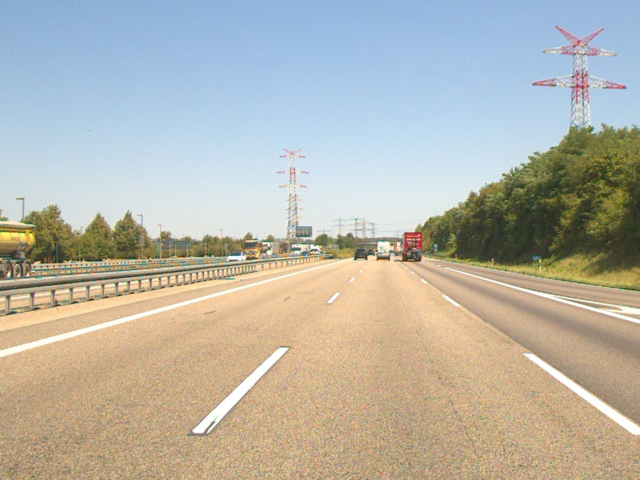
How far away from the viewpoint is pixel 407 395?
9349 millimetres

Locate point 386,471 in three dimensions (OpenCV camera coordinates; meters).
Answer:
(0.47, 1.54, 6.13)

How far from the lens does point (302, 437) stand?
7.30 meters

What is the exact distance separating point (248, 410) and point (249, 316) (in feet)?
38.6

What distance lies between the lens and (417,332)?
54.4 ft

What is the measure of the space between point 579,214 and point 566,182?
8.30m

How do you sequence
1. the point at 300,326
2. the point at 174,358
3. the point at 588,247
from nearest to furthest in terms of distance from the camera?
the point at 174,358 → the point at 300,326 → the point at 588,247

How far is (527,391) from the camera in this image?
967cm

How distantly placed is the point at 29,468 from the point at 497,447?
3467mm

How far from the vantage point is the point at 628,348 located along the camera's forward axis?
1411 cm

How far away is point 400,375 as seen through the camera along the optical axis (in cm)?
1092

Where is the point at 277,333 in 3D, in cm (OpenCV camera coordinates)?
(-77, 163, 1630)

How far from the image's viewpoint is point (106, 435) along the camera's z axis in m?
7.40

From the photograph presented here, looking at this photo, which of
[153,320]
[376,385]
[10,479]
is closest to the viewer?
[10,479]

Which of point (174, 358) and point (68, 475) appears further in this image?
point (174, 358)

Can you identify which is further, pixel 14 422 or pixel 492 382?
pixel 492 382

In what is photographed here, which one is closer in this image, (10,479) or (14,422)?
(10,479)

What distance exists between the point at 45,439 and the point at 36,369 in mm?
4235

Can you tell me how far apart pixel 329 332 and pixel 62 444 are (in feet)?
31.6

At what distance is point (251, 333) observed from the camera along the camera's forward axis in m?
16.2

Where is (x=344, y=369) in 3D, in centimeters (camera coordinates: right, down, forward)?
(32, 161, 1146)

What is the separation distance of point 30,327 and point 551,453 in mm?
12667

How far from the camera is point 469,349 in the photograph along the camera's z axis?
14.0 m
